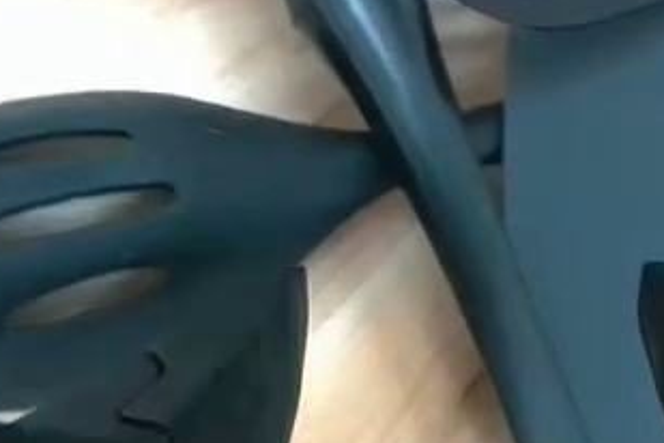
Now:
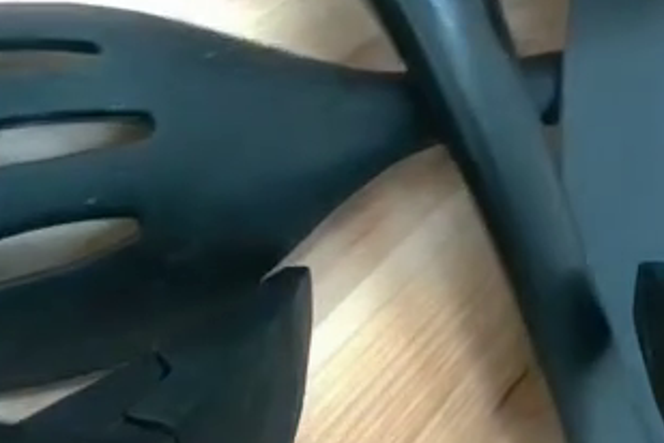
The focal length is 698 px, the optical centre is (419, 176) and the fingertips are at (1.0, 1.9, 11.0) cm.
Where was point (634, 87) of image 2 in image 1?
[562, 133]
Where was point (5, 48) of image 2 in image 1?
[58, 138]
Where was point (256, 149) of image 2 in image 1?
[253, 204]
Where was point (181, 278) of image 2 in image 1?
[199, 311]
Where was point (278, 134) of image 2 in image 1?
[269, 191]
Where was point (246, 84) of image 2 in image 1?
[245, 152]
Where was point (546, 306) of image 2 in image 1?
[490, 317]
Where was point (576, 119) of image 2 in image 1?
[513, 163]
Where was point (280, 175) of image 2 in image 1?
[273, 224]
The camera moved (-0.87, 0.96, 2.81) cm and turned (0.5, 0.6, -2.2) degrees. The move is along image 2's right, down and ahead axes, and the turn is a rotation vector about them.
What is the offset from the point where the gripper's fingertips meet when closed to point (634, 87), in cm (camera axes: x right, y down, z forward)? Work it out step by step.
Match in image 1: (562, 133)
Lens distortion: small
Without the rotation = (562, 133) rotated by (-0.5, -0.6, 2.2) degrees = (556, 145)
Disparity in x = 556 − 634 = -78 px
Pixels from centre = 556 − 419 = 137 px
Depth = (focal length × move right − pixels from centre × move ahead) ÷ disparity = (698 × (-0.87) − 137 × 2.81) ÷ (-78) = (-607.26 − 384.97) ÷ (-78) = -992.23 ÷ (-78) = 12.7 cm
Right of the camera = (x − centre x) × depth ÷ focal length = (634 − 419) × 12.7 ÷ 698 = 3.9 cm
Down from the camera = (y − centre y) × depth ÷ focal length = (87 − 176) × 12.7 ÷ 698 = -1.6 cm
Offset = (right, down, depth) − fingertips = (3.9, -1.6, 12.7) − (1.0, 1.9, 11.0) = (2.9, -3.5, 1.7) cm
If I closed now, would that point be between the fingertips? no
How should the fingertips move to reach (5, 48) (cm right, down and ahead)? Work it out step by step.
Match in image 1: (58, 138)
Lens distortion: small
Without the rotation = (58, 138) rotated by (-0.5, -0.6, 2.2) degrees = (50, 130)
Disparity in y = 130 − 48 = 82 px
Pixels from centre = 130 − 176 = -46 px
Depth = (focal length × move down − pixels from centre × move ahead) ÷ disparity = (698 × 0.96 − (-46) × 2.81) ÷ 82 = (670.08 − (-129.26)) ÷ 82 = 799.34 ÷ 82 = 9.7 cm
Right of the camera = (x − centre x) × depth ÷ focal length = (5 − 419) × 9.7 ÷ 698 = -5.8 cm
Down from the camera = (y − centre y) × depth ÷ focal length = (48 − 176) × 9.7 ÷ 698 = -1.8 cm
Offset = (right, down, depth) − fingertips = (-5.8, -1.8, 9.7) − (1.0, 1.9, 11.0) = (-6.8, -3.7, -1.3) cm
If I closed now, would that point be between the fingertips? no
